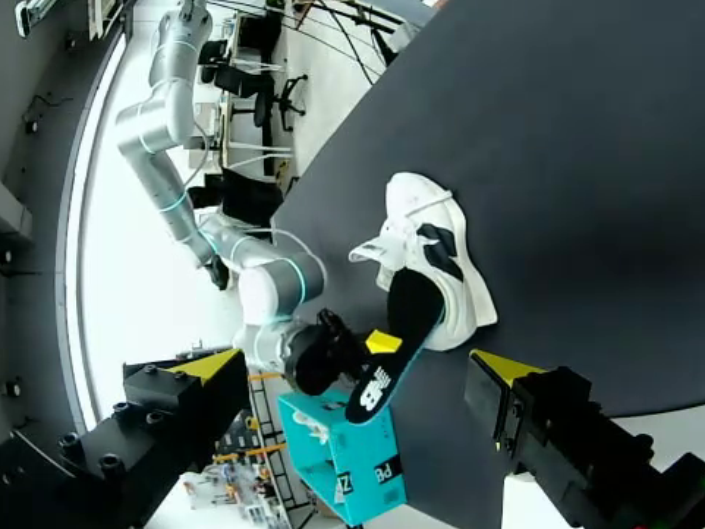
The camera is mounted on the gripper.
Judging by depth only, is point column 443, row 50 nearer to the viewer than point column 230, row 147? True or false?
True
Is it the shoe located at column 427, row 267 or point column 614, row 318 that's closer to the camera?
Point column 614, row 318
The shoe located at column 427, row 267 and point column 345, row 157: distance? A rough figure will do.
17 inches
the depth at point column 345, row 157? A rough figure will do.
29 inches
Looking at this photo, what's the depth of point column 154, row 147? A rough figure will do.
20 inches
